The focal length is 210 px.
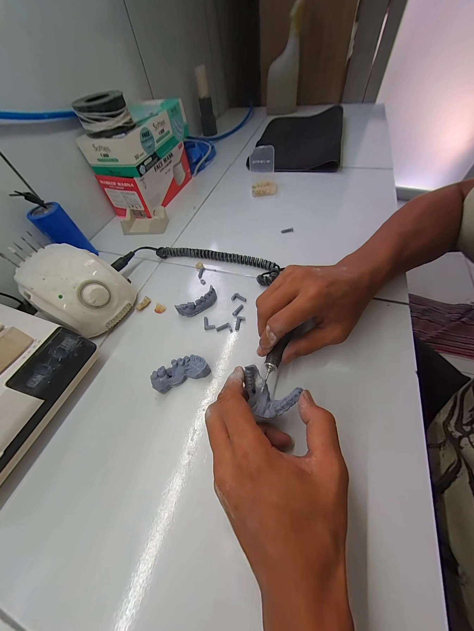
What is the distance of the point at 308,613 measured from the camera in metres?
0.125

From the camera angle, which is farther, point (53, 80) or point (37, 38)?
point (53, 80)

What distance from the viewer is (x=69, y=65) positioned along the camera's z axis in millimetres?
711

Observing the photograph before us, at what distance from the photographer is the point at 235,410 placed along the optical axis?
0.174 metres

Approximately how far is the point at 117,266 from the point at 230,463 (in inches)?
13.04

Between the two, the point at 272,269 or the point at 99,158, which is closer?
the point at 272,269

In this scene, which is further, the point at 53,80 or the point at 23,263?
the point at 53,80

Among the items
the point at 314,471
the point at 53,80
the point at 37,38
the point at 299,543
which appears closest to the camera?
the point at 299,543

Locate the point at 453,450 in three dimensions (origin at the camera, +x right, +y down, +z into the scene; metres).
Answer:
(0.271, 0.169, 0.267)

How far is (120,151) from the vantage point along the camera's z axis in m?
0.364

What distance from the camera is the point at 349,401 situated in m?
0.244

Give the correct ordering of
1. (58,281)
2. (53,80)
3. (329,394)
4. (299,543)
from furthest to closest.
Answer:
(53,80) > (58,281) > (329,394) > (299,543)

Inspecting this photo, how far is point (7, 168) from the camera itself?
0.312m

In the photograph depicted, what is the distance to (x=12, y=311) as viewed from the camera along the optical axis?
0.268 m

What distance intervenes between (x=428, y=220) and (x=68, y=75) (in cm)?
119.7

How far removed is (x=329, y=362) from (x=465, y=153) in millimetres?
2189

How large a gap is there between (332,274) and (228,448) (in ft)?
0.631

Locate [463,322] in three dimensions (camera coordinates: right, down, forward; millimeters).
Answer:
(1048, 30, 986)

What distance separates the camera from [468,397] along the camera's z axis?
0.290 metres

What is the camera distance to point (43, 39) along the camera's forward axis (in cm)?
66.7

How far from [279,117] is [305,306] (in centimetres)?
87.4

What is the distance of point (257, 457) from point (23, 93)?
146.1 centimetres

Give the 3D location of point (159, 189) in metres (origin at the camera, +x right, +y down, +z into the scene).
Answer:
(-0.166, -0.269, 0.455)
